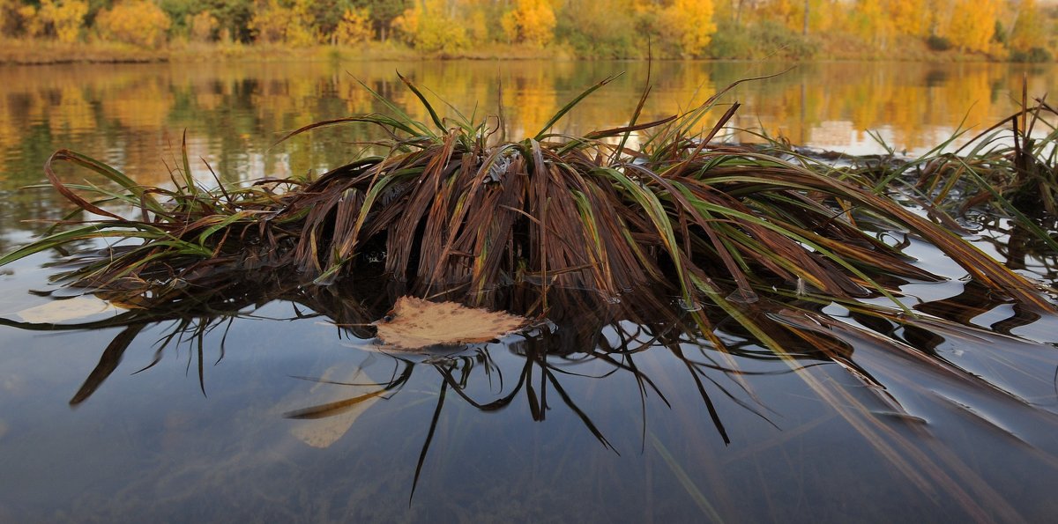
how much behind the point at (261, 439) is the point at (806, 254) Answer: 0.118 m
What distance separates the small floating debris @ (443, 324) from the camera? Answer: 0.294 m
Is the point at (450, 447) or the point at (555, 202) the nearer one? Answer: The point at (450, 447)
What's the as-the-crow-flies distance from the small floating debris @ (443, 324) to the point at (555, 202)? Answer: 0.093 m
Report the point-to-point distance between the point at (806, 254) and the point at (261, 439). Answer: 0.243 m
